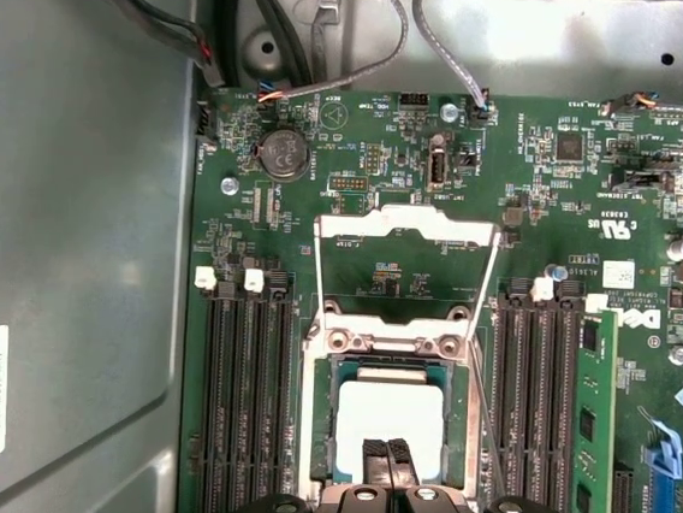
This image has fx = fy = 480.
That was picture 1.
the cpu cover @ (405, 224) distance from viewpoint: 15.4 cm.
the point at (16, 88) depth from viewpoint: 11.1 cm.
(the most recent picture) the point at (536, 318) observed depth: 19.5 cm.
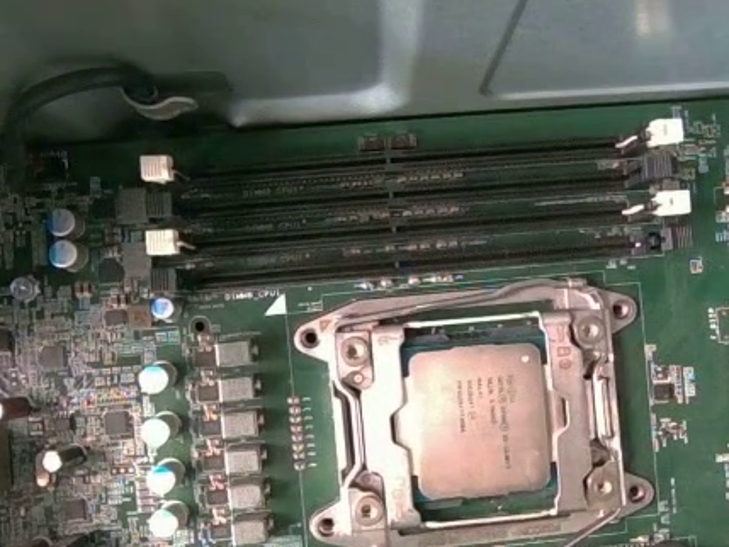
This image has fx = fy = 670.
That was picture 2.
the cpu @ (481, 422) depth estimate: 19.0 cm.
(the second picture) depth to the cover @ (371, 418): 19.3 cm.
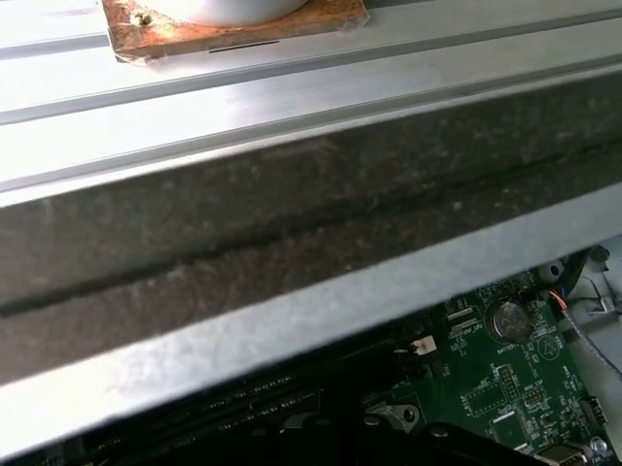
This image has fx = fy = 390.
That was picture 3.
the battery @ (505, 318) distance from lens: 19.2 cm.
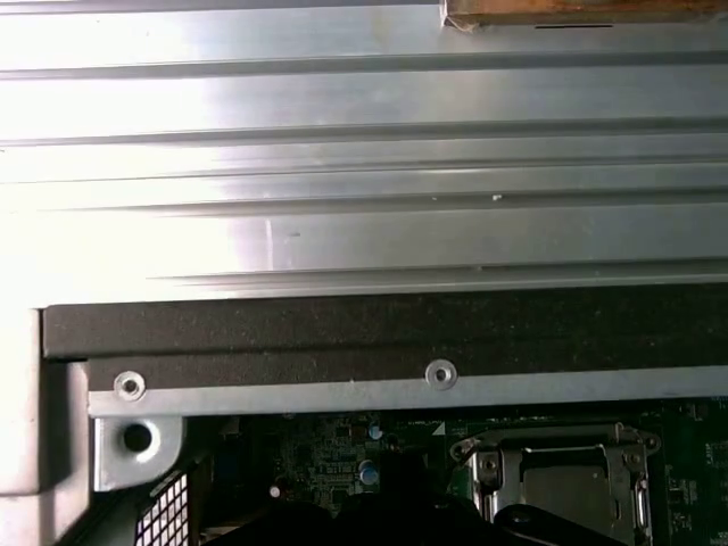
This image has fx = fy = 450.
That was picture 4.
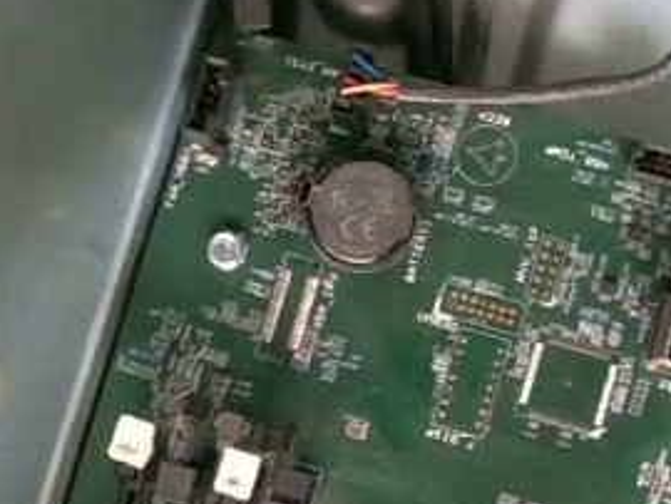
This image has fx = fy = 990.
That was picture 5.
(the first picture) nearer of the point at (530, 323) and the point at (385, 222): The point at (385, 222).
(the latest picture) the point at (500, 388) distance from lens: 19.2 cm.
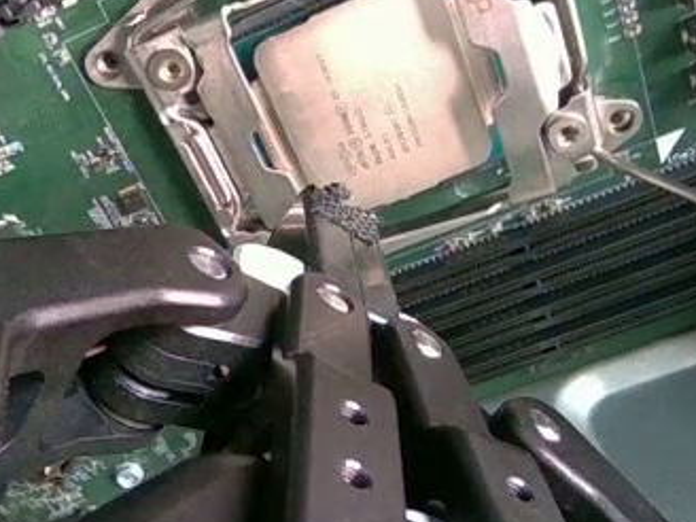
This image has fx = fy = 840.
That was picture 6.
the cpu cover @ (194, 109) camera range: 17.4 cm.
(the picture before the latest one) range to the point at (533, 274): 19.5 cm.
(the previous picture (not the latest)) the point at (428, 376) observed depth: 19.3 cm.
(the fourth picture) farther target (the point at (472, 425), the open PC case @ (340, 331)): The point at (472, 425).
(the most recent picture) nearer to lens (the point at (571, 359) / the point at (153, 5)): The point at (153, 5).
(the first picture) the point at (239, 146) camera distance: 21.2 cm.
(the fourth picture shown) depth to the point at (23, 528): 7.1 cm.
